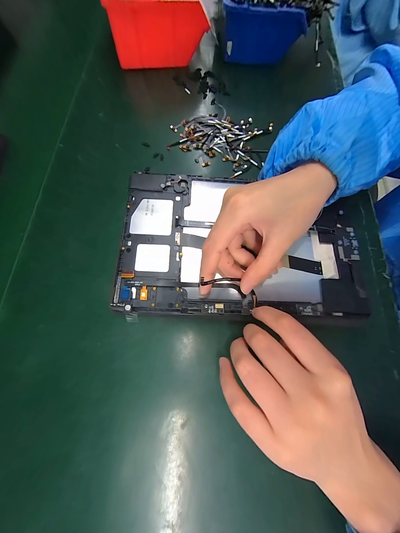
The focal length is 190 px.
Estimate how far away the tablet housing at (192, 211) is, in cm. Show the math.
Edge pixels: (118, 253), (359, 251)
Physical size ≈ 25.1 cm
Size in the image = √((359 - 118)² + (253 - 251)²) = 241 px
Distance from the camera = focal length × physical size / size in the image = 190 × 25.1 / 241 = 19.8 cm
